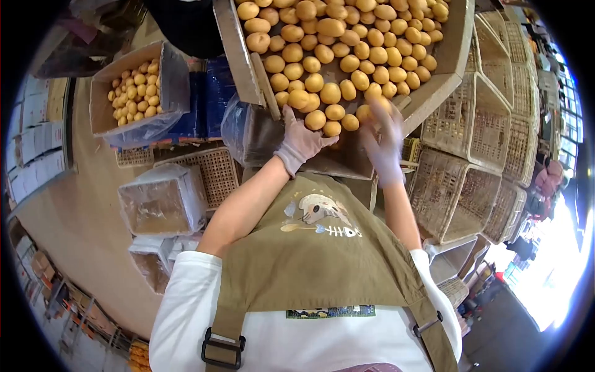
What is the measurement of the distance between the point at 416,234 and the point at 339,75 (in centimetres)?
41.1

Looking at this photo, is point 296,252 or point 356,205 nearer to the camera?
point 296,252

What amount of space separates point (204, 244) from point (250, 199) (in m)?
0.117

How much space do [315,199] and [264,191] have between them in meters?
0.117

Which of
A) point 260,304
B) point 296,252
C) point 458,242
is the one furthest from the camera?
point 458,242

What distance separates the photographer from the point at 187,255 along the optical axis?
0.733 feet

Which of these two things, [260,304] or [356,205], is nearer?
[260,304]

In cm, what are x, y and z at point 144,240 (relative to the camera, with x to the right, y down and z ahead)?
(-87.7, 31.0, 80.1)

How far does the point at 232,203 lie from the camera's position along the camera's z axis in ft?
1.085

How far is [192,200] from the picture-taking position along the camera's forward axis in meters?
0.785

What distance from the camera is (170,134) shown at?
2.335 ft

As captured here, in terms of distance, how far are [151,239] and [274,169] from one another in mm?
955

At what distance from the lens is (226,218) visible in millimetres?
318

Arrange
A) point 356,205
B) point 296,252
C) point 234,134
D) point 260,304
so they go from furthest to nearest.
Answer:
point 234,134 > point 356,205 > point 296,252 > point 260,304

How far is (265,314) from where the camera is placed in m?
0.157

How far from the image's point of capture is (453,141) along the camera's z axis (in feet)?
1.781

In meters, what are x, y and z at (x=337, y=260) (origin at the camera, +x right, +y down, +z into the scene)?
(0.040, 0.076, 0.184)

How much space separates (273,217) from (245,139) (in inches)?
9.61

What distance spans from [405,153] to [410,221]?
0.621 meters

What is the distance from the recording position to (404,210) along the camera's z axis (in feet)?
1.112

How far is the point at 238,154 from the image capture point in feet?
1.795

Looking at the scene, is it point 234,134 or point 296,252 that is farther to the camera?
point 234,134

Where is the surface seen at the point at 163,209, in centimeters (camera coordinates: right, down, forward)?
(-73.1, 12.5, 85.1)
